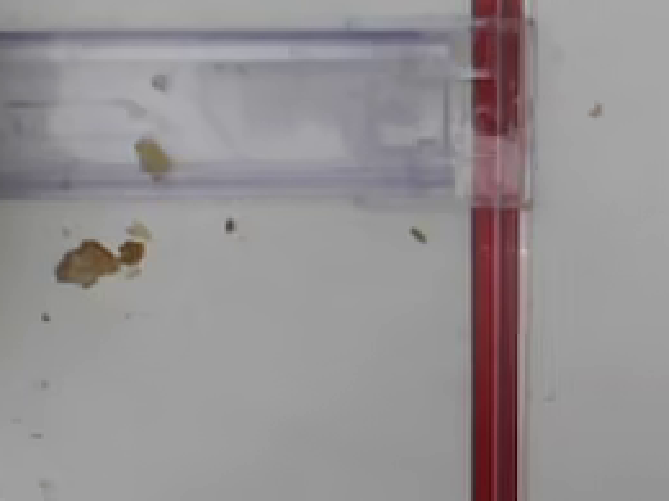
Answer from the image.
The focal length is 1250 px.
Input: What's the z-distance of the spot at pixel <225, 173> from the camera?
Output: ~0.259 m
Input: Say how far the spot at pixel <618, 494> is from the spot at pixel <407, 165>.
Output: ~0.088 m
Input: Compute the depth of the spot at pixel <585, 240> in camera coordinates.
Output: ~0.258 m
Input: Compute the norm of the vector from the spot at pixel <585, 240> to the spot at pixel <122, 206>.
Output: ~0.096 m
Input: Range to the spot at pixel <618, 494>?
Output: ~0.274 m
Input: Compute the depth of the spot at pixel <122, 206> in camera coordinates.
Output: ~0.263 m
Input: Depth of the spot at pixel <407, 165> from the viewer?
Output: ~0.256 m
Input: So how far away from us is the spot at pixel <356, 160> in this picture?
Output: ~0.256 m
